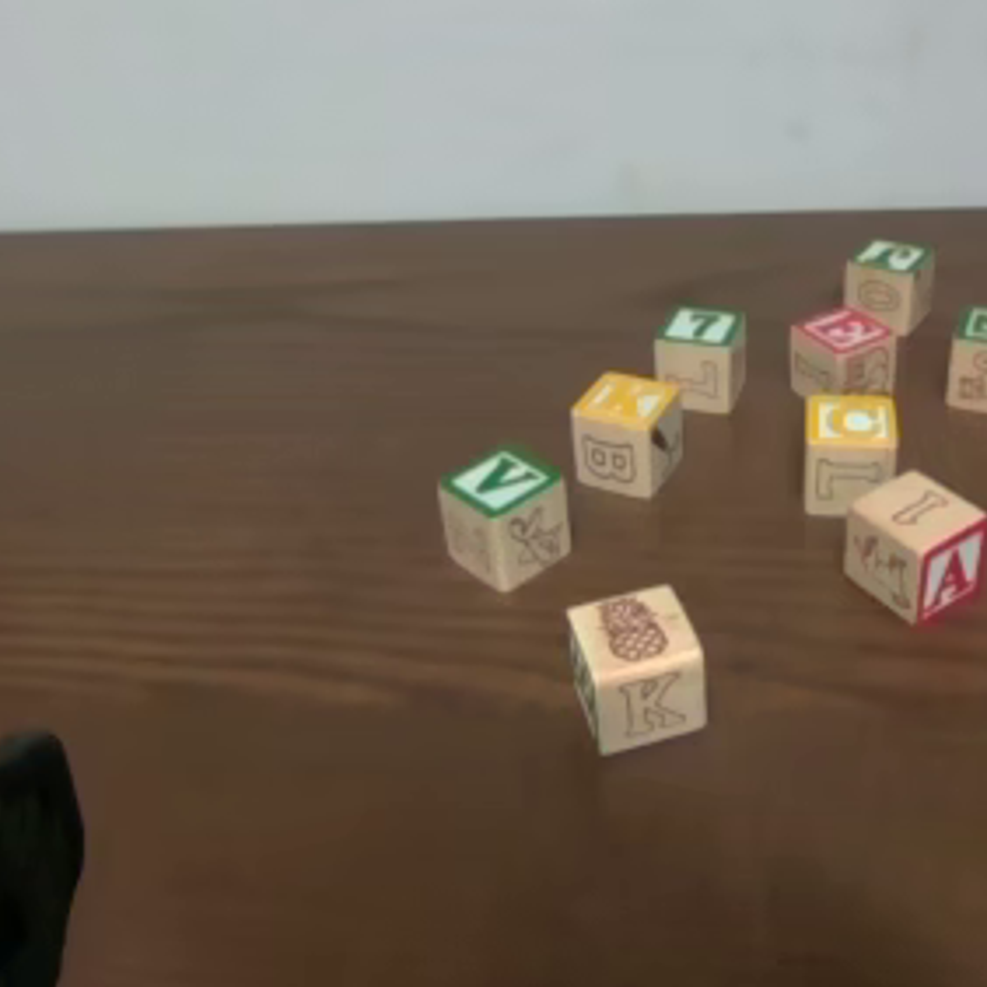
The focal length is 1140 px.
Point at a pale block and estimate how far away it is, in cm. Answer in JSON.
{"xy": [628, 418], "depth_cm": 39.1}
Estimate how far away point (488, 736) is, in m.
0.31
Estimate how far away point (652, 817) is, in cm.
28.9
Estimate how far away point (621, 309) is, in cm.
52.6
